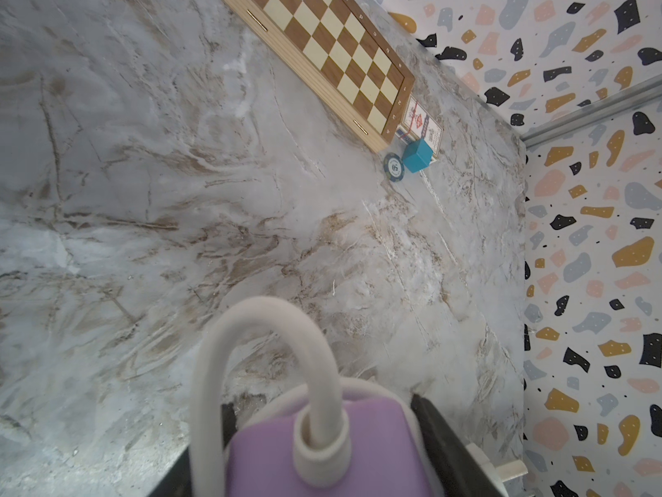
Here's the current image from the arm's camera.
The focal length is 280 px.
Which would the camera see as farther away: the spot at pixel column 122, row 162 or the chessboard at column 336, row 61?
chessboard at column 336, row 61
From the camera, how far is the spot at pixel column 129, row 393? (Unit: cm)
22.0
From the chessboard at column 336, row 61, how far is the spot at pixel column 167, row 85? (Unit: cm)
18.8
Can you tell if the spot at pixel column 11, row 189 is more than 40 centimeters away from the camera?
no
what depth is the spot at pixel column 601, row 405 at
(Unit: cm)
51.2
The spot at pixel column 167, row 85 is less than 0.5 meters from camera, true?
yes
